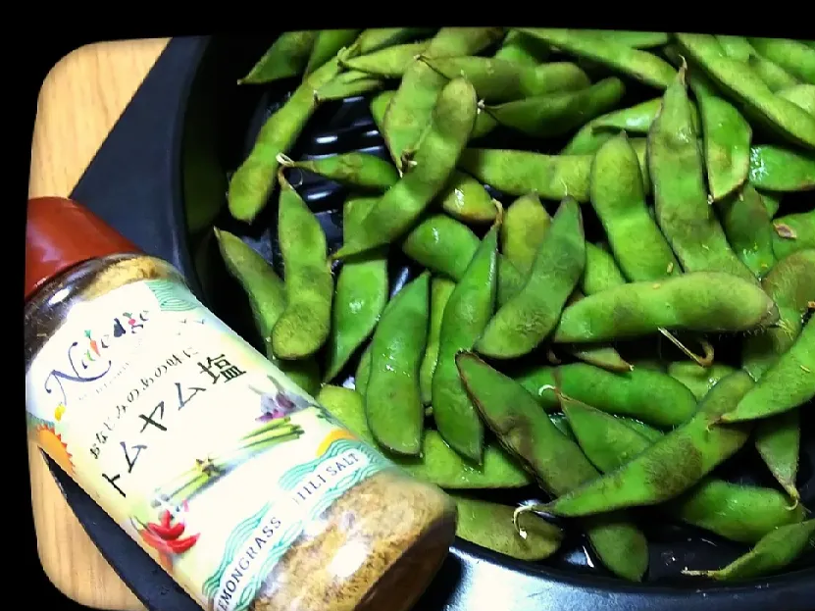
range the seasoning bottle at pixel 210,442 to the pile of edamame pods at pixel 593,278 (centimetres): 11.0
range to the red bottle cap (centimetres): 25.6
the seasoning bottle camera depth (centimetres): 23.6
